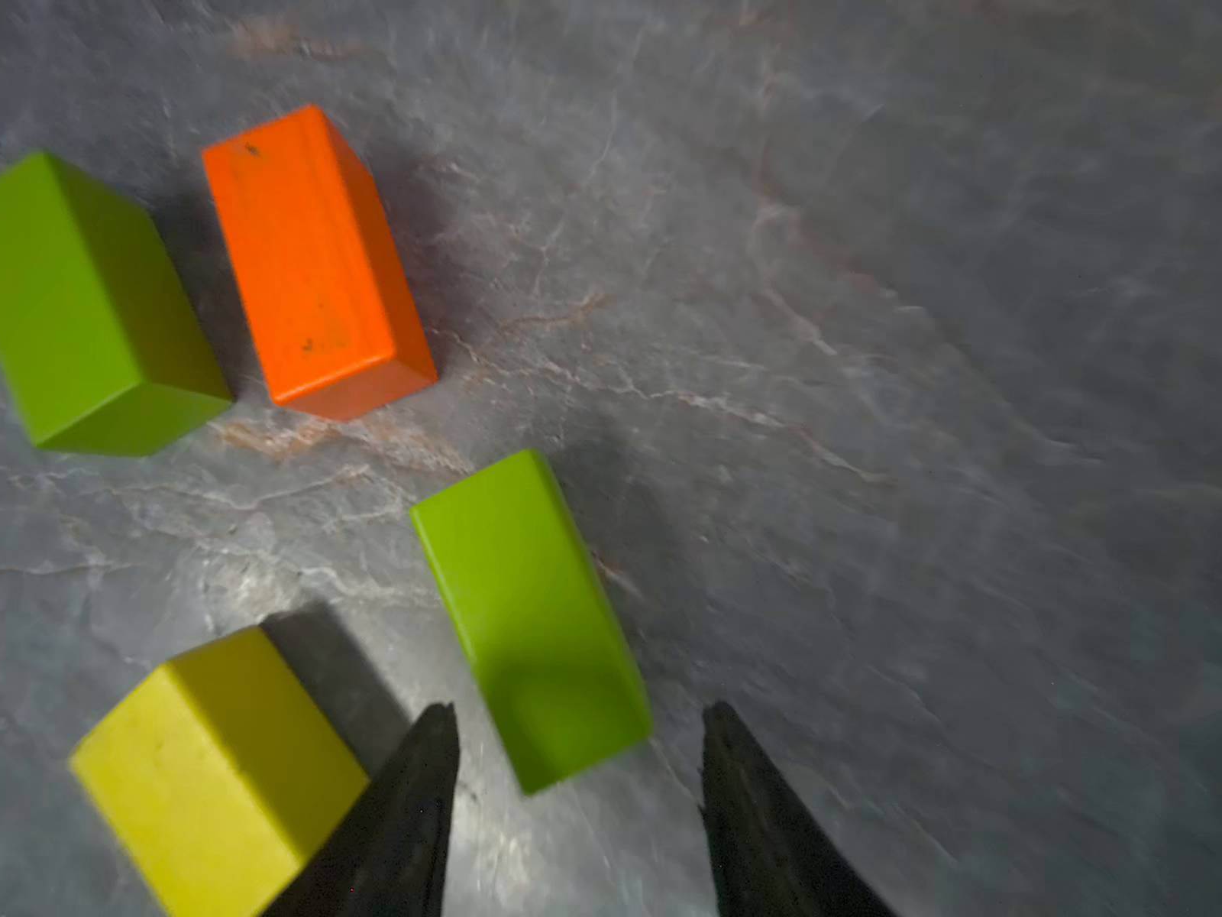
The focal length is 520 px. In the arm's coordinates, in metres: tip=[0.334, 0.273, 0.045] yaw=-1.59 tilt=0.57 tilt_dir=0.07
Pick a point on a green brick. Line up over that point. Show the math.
Green brick: pixel (526, 603)
Where the gripper would land: (574, 724)
Error right in the picture ≈ -0.010 m
Error up in the picture ≈ 0.022 m
Picture right, in the arm's axes = (cos(yaw), sin(yaw)) = (cos(-1.59), sin(-1.59)) = (-0.019, -1.000)
Picture up, in the arm's axes = (-sin(yaw), cos(yaw)) = (1.000, -0.019)
Move = error right · picture right + error up · picture up = -0.010 · (-0.019, -1.000) + 0.022 · (1.000, -0.019) = (0.022, 0.010) m
Goal = tip + move = (0.334, 0.273) + (0.022, 0.010) = (0.356, 0.283) m
Length of the move = √(0.022² + 0.010²) = 0.024 m
Lined up before moving (within 0.02 m)? 0.024 ≥ 0.02, so no
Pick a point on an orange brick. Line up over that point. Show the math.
Orange brick: pixel (311, 261)
Where the gripper would land: (574, 724)
Error right in the picture ≈ -0.059 m
Error up in the picture ≈ 0.090 m
Picture right, in the arm's axes = (cos(yaw), sin(yaw)) = (cos(-1.59), sin(-1.59)) = (-0.019, -1.000)
Picture up, in the arm's axes = (-sin(yaw), cos(yaw)) = (1.000, -0.019)
Move = error right · picture right + error up · picture up = -0.059 · (-0.019, -1.000) + 0.090 · (1.000, -0.019) = (0.091, 0.057) m
Goal = tip + move = (0.334, 0.273) + (0.091, 0.057) = (0.425, 0.330) m
Length of the move = √(0.091² + 0.057²) = 0.107 m
Lined up before moving (within 0.02 m)? 0.107 ≥ 0.02, so no
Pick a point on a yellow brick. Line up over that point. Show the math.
Yellow brick: pixel (208, 769)
Where the gripper would land: (574, 724)
Error right in the picture ≈ -0.078 m
Error up in the picture ≈ -0.011 m
Picture right, in the arm's axes = (cos(yaw), sin(yaw)) = (cos(-1.59), sin(-1.59)) = (-0.019, -1.000)
Picture up, in the arm's axes = (-sin(yaw), cos(yaw)) = (1.000, -0.019)
Move = error right · picture right + error up · picture up = -0.078 · (-0.019, -1.000) + (-0.011) · (1.000, -0.019) = (-0.010, 0.078) m
Goal = tip + move = (0.334, 0.273) + (-0.010, 0.078) = (0.324, 0.351) m
Length of the move = √((-0.010)² + 0.078²) = 0.079 m
Lined up before moving (within 0.02 m)? 0.079 ≥ 0.02, so no
